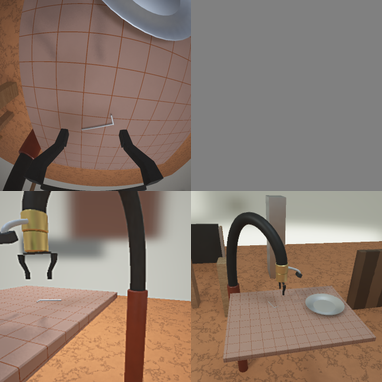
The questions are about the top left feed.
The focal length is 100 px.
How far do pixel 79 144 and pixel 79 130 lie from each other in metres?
0.065

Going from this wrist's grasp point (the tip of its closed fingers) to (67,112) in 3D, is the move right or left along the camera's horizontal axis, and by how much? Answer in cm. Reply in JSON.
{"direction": "left", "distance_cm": 6.0}

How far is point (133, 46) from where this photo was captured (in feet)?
0.516

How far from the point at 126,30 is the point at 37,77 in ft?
0.630

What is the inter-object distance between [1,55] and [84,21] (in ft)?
5.460

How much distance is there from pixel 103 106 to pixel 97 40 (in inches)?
5.18

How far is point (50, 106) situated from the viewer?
21.8 centimetres

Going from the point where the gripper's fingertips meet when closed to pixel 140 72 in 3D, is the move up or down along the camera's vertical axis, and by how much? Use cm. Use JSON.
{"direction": "up", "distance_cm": 9.4}

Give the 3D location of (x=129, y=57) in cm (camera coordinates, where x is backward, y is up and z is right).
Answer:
(-16.7, 6.7, 6.1)

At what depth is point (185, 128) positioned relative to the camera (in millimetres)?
250

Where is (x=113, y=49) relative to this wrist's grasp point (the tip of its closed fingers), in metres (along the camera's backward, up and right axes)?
(-0.032, 0.129, 0.033)

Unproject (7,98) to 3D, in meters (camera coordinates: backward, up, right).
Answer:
(-0.988, -0.034, -1.153)

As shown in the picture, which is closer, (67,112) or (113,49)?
(113,49)

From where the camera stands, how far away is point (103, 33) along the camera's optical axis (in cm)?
15.0

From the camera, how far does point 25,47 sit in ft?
0.519

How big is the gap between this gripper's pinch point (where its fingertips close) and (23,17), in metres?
0.254

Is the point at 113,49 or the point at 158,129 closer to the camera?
the point at 113,49

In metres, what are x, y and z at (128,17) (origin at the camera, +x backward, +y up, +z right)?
(-0.119, 0.120, 0.051)

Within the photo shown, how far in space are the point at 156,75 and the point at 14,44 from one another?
153.5 centimetres

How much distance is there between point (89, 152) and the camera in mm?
290

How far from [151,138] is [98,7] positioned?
1.155 ft

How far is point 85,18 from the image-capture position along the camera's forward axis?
139 millimetres

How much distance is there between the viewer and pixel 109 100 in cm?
20.6

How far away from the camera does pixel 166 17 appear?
119 mm
